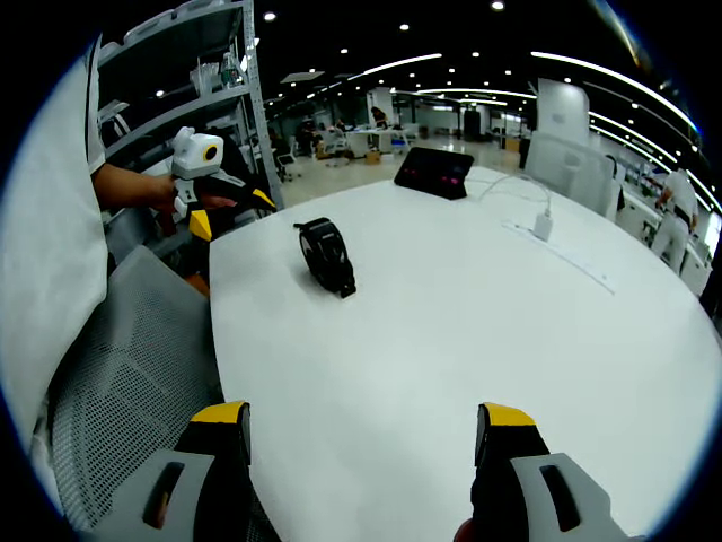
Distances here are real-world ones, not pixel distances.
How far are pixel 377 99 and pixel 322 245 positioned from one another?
603.1cm

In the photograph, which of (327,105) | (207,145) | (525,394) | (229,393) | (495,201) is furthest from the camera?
(327,105)

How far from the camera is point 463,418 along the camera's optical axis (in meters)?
0.168

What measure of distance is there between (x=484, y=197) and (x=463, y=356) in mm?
497

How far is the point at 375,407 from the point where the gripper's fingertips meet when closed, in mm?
75

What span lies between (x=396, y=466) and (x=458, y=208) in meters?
0.507

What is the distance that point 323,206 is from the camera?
0.604 m

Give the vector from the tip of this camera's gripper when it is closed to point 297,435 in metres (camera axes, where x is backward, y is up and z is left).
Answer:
(-0.046, -0.065, 0.061)

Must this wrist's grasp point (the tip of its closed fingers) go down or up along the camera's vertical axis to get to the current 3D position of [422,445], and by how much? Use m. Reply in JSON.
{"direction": "down", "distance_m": 0.065}

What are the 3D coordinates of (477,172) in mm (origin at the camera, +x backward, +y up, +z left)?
(-759, 433, -434)

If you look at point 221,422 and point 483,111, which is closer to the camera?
point 221,422

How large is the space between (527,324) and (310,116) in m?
6.302

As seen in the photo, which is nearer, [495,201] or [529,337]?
[529,337]

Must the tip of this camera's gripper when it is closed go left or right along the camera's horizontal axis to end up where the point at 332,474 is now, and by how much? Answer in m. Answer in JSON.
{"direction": "left", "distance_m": 0.028}

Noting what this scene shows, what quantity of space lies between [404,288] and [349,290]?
73mm

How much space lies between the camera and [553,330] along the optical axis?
0.214 m

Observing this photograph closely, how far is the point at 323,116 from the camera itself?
474.9cm

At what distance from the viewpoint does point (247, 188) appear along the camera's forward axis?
32.5cm

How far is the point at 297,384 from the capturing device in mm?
214

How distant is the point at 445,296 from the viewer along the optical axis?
28.2cm

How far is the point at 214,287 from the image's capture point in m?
0.382

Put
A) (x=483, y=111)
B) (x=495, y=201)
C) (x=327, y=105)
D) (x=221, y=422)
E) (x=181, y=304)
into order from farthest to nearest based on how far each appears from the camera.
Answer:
(x=327, y=105) > (x=483, y=111) > (x=495, y=201) > (x=181, y=304) > (x=221, y=422)

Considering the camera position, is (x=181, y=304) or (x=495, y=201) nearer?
(x=181, y=304)

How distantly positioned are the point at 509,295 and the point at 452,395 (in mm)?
159

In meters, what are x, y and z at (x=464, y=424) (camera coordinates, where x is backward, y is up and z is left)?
(-0.164, -0.115, -0.084)

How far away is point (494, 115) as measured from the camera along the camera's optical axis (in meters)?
3.758

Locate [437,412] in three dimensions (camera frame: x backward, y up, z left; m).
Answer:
(-0.176, -0.107, -0.062)
